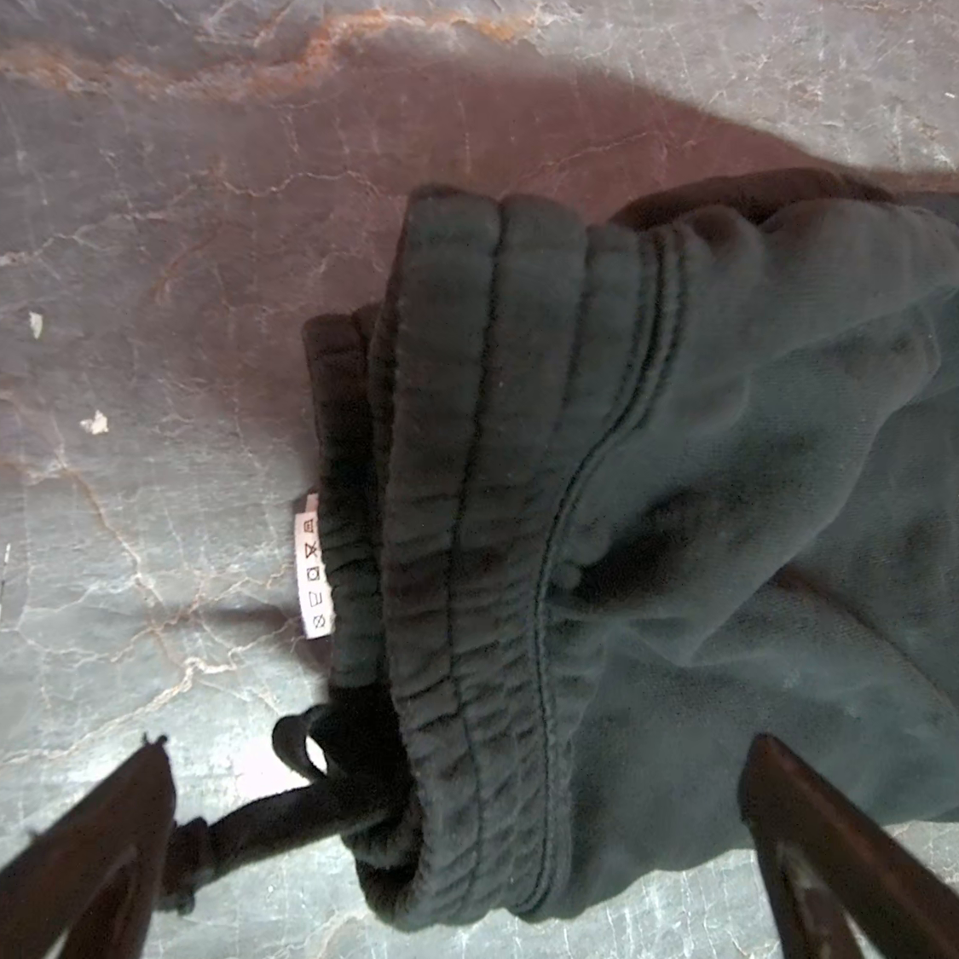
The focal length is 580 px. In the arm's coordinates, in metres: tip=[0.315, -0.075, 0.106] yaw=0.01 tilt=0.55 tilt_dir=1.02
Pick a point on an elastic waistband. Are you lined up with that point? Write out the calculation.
Elastic waistband: pixel (469, 644)
Where the gripper would land: (407, 693)
Gap right in the image ≈ 0.014 m
Gap up in the image ≈ 0.009 m
Image right, in the arm's axes = (cos(yaw), sin(yaw)) = (cos(0.01), sin(0.01)) = (1.000, 0.010)
Image up, in the arm's axes = (-sin(yaw), cos(yaw)) = (-0.010, 1.000)
Move = gap right · image right + gap up · image up = 0.014 · (1.000, 0.010) + 0.009 · (-0.010, 1.000) = (0.014, 0.009) m
Goal = tip + move = (0.315, -0.075) + (0.014, 0.009) = (0.329, -0.066) m
Length of the move = √(0.014² + 0.009²) = 0.017 m
Lined up (within 0.02 m)? 0.017 < 0.02, so yes
